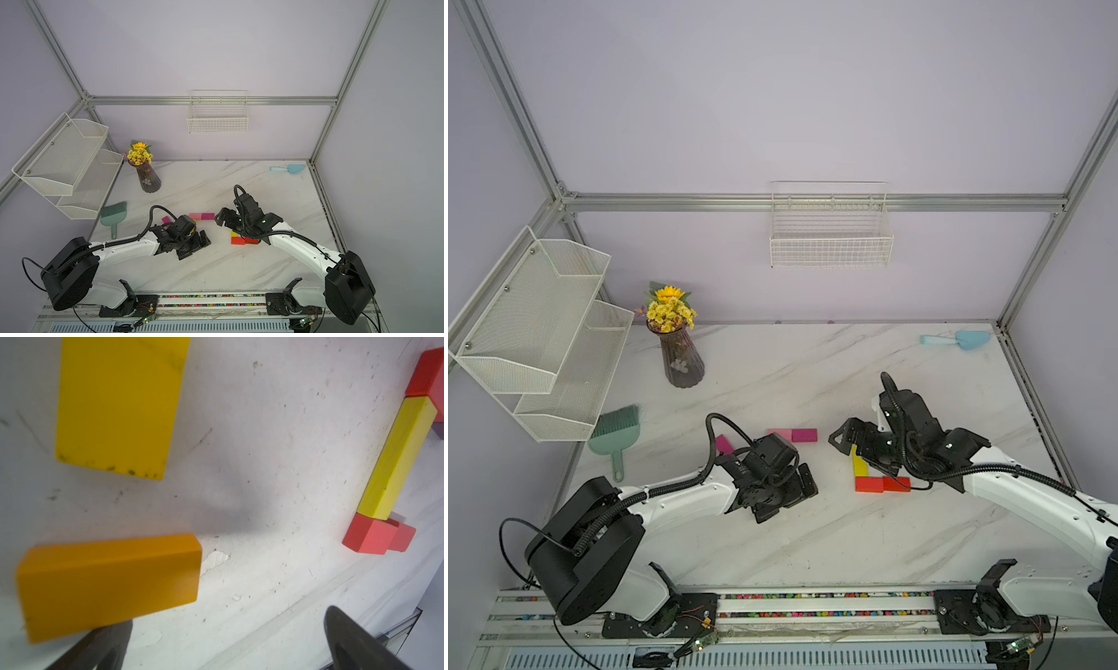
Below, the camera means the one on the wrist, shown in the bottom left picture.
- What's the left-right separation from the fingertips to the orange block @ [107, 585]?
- Left by 45 millimetres
